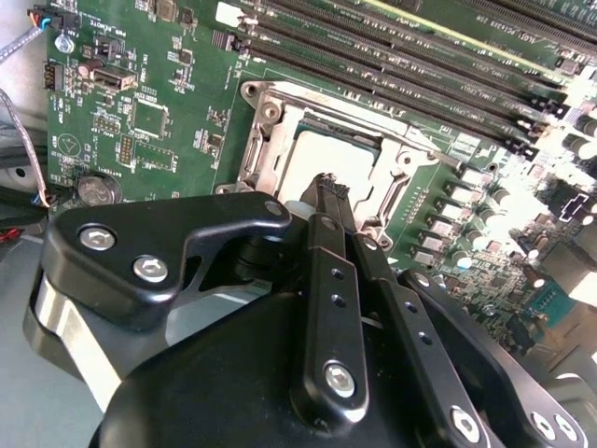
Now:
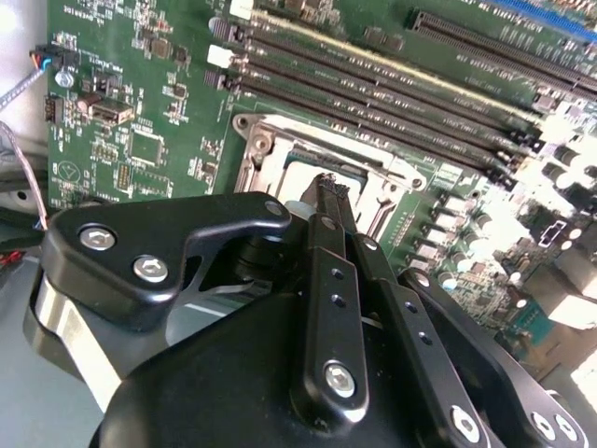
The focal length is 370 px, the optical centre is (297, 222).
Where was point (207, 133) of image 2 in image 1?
[214, 101]
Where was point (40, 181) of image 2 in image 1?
[39, 156]
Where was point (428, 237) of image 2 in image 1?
[443, 213]
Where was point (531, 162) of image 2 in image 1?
[553, 131]
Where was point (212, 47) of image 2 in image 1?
[220, 4]
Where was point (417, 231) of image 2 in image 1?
[431, 208]
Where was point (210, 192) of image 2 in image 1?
[216, 167]
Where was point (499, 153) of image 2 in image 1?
[519, 122]
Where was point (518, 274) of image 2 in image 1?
[536, 252]
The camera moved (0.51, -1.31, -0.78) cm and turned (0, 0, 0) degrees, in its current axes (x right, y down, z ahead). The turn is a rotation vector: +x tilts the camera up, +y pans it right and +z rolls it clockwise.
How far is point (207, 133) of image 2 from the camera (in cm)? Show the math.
Same point in image 1: (214, 101)
Lens distortion: small
Corrected for the turn = (214, 101) rotated by (0, 0, 0) degrees = (214, 101)
Shift in y = 101 - 133 = -32 px
Pixels from centre = 101 - 222 = -121 px
Depth = (focal length · move down - pixels from centre · move ahead) / shift = (370 · (-1.31) - (-121) · (-0.78)) / (-32) = (-484.7 - 94.38) / (-32) = -579.08 / (-32) = 18.1 cm
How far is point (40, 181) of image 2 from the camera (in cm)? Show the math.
Same point in image 1: (39, 156)
Lens distortion: small
Corrected for the turn = (39, 156) rotated by (0, 0, 0) degrees = (39, 156)
Shift in y = 156 - 181 = -25 px
Pixels from centre = 156 - 222 = -66 px
Depth = (focal length · move down - pixels from centre · move ahead) / shift = (370 · (-1.31) - (-66) · (-0.78)) / (-25) = (-484.7 - 51.48) / (-25) = -536.18 / (-25) = 21.4 cm
